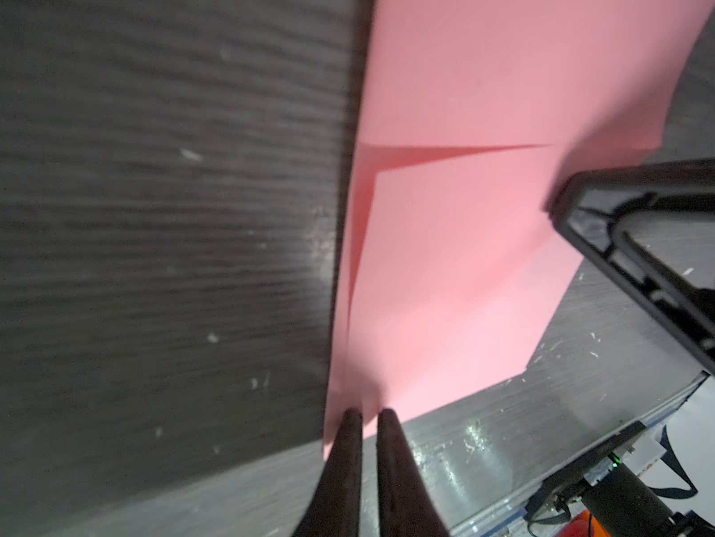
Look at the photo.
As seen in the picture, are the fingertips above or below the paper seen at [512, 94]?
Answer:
Below.
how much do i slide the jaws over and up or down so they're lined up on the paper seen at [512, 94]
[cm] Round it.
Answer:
3 centimeters to the right, 9 centimeters up.
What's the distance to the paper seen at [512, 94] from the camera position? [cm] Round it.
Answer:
About 6 centimeters.
